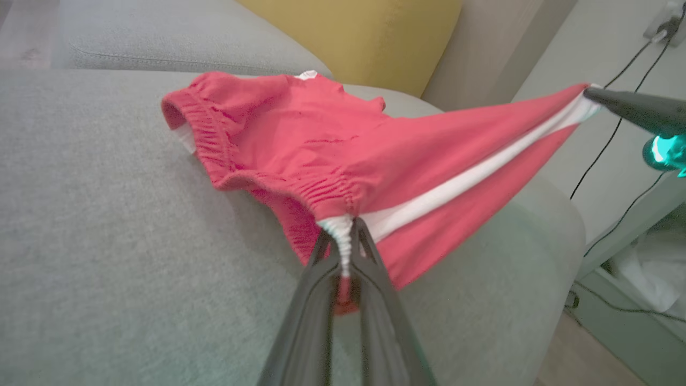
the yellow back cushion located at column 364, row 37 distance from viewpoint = 26.8 in.
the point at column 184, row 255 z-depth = 5.4 in.
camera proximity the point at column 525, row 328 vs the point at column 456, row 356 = The point at column 456, row 356.
